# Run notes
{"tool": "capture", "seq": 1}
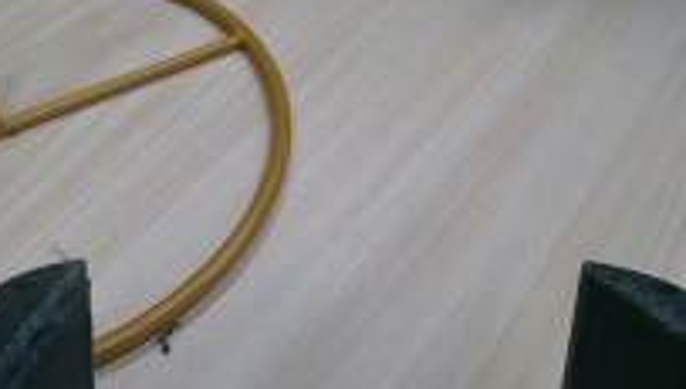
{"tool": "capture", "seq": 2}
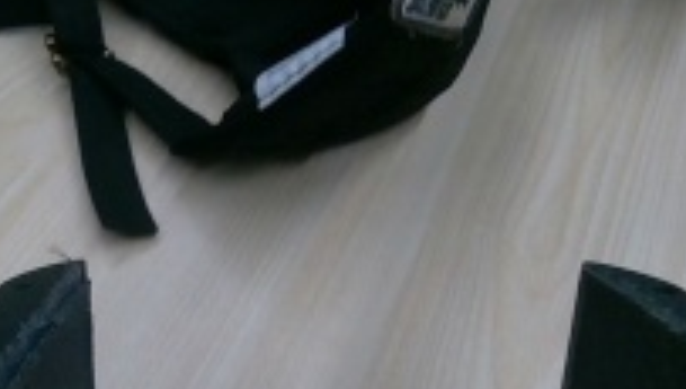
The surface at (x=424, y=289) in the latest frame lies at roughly 22 centimetres from the camera.
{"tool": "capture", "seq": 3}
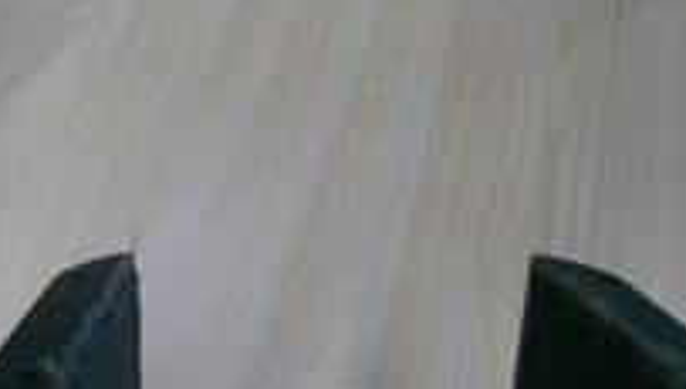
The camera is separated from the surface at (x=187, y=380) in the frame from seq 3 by 18 centimetres.
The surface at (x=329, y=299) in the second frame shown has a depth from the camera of 21 centimetres.
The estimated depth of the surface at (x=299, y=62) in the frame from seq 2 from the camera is 19 centimetres.
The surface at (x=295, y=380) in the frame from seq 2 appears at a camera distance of 19 centimetres.
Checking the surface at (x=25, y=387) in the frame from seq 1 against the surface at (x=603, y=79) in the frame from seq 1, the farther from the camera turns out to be the surface at (x=603, y=79) in the frame from seq 1.
